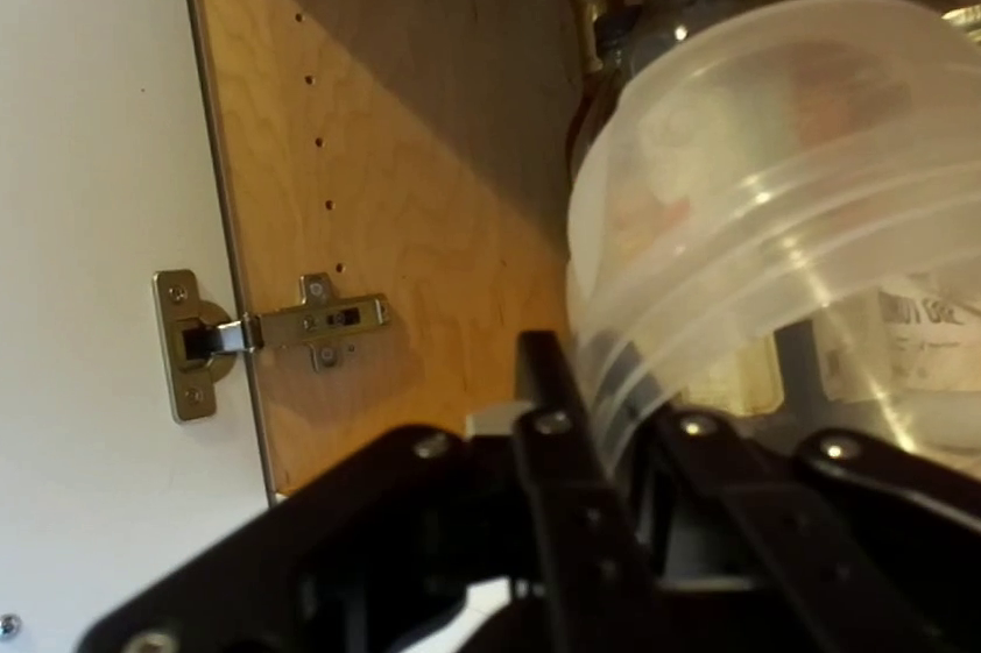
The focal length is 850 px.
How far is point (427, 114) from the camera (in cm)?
46.3
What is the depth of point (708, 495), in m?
0.107
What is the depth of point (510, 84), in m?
0.496
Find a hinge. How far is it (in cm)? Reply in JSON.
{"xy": [205, 338], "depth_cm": 37.7}
